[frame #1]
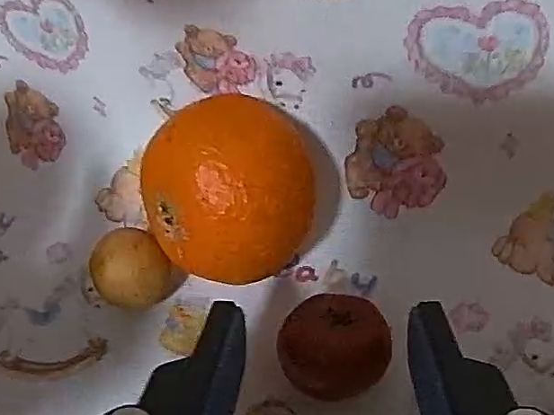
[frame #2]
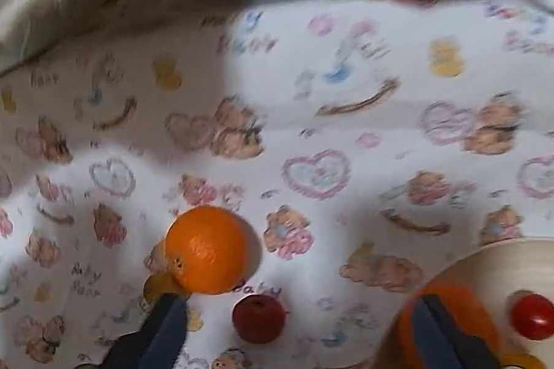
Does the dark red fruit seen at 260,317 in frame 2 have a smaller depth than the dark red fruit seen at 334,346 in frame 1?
No
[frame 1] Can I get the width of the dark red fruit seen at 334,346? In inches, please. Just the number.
1.1
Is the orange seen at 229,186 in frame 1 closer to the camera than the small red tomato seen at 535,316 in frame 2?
Yes
